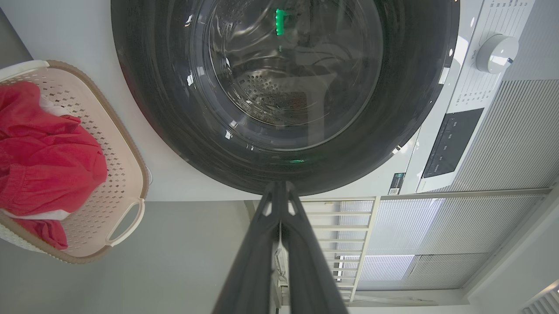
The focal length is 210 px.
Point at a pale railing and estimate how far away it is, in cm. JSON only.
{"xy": [348, 240], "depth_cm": 207.0}
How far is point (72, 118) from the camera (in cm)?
36.9
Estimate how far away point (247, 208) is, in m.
1.79
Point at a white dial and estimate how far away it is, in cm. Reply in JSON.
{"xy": [495, 52], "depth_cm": 31.7}
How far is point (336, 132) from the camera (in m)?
0.40
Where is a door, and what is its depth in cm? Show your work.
Pixel: (410, 87)
Edges: (134, 98), (436, 98)
Apparent size = 436 - 134 = 302 px
Actual size ≈ 48.5 cm
Depth = focal length * actual size / apparent size = 210 * 48.5 / 302 = 33.7 cm
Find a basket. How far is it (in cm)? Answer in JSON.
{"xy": [126, 144], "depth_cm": 43.7}
